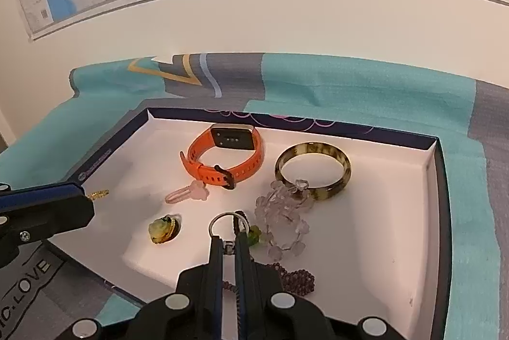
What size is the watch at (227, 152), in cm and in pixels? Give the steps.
Actual span ~ 6.8 cm
Opposite edges: (194, 177), (258, 131)
Apparent span = sqrt((258 - 194)**2 + (177 - 131)**2) = 79 px
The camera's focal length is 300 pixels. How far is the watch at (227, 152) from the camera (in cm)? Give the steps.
Distance = focal length * actual span / apparent span = 300 * 6.8 / 79 = 25.8 cm
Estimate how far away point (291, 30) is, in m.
0.31
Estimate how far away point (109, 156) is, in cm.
28.6
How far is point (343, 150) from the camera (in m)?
0.24
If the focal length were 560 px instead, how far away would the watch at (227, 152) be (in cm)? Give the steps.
Distance = focal length * actual span / apparent span = 560 * 6.8 / 79 = 48.2 cm
